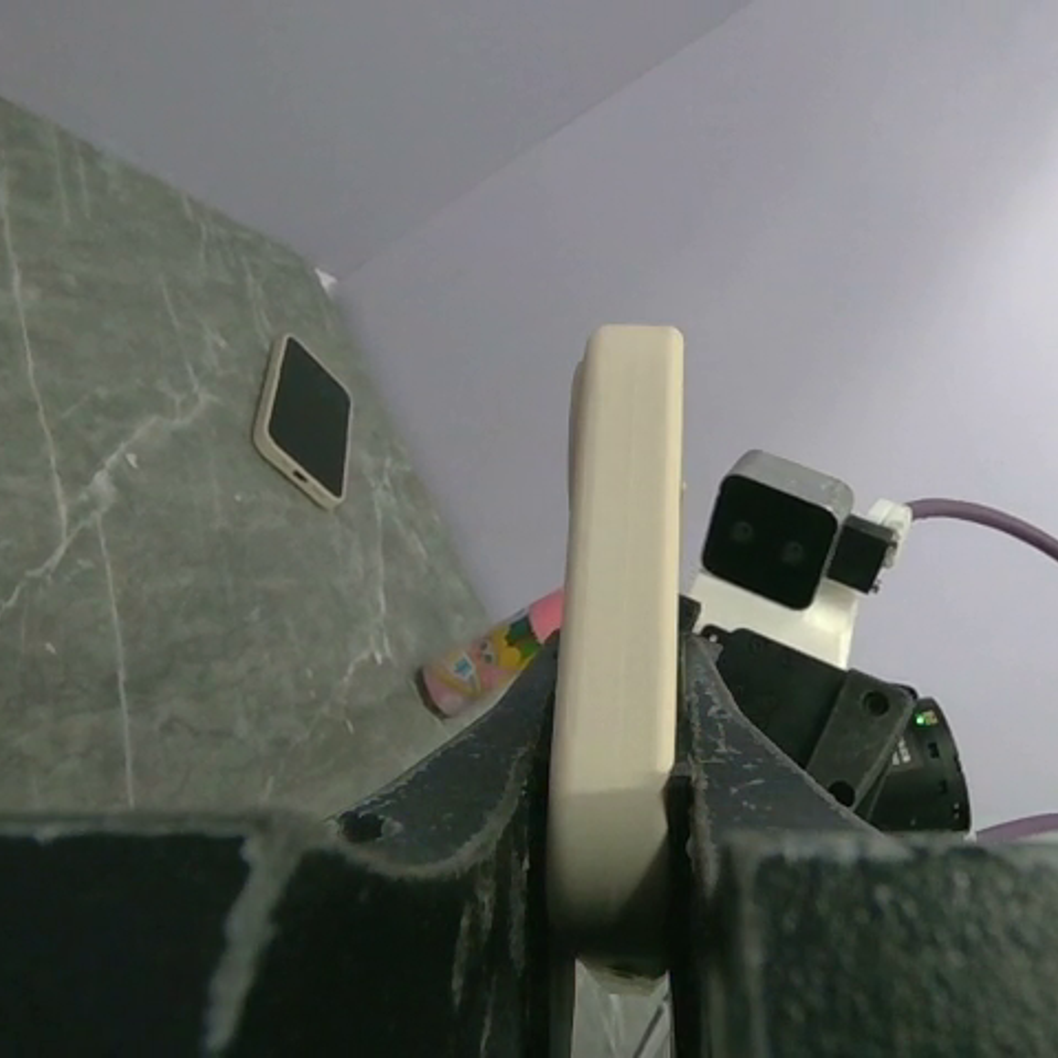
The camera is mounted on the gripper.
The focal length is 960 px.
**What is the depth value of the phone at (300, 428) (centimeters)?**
Somewhere near 66.1 cm.

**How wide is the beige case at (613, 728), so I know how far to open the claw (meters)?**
I'd say 0.012 m.

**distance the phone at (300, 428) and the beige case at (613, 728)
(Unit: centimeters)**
roughly 63.1 cm

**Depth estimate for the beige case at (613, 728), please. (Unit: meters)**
Maybe 0.090 m.

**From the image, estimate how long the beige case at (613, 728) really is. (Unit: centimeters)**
Around 7.1 cm, longest side.

